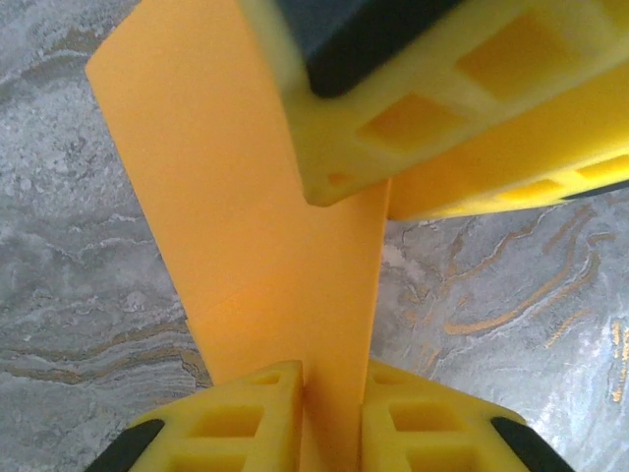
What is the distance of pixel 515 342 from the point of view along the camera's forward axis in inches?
4.43

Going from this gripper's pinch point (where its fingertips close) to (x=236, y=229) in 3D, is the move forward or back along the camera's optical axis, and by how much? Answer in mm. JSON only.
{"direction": "forward", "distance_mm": 19}

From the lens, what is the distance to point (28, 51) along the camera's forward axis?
0.469 ft

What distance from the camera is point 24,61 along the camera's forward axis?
142 mm

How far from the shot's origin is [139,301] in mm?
119

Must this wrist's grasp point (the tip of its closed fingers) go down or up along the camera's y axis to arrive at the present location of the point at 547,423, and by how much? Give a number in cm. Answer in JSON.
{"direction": "down", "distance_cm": 1.7}

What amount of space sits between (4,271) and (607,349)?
0.614ft

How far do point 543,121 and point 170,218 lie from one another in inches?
4.05

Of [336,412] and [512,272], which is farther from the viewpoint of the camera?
[512,272]

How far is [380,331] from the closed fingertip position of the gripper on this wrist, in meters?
0.028

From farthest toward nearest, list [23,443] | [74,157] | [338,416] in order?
[74,157]
[23,443]
[338,416]

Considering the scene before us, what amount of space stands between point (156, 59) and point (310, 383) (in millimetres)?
111

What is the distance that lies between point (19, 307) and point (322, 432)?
104 millimetres

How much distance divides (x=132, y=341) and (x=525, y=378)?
0.383ft

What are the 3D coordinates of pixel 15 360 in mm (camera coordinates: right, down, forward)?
(-93, 38, 116)

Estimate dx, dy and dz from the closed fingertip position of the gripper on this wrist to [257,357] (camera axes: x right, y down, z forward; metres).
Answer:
(-0.018, -0.002, 0.012)

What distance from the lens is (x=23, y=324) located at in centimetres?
11.9

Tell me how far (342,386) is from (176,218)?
7.3 cm

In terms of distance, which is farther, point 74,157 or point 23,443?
point 74,157

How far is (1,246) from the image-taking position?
4.92 inches

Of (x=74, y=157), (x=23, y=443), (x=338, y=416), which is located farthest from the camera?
(x=74, y=157)

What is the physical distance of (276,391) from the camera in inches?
2.87

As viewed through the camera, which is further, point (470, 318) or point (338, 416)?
point (470, 318)

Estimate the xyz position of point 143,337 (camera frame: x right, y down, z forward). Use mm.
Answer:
(-53, 31, 116)

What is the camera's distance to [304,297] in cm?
9.6

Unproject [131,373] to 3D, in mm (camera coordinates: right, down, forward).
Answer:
(-56, 41, 114)

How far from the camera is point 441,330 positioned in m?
0.114
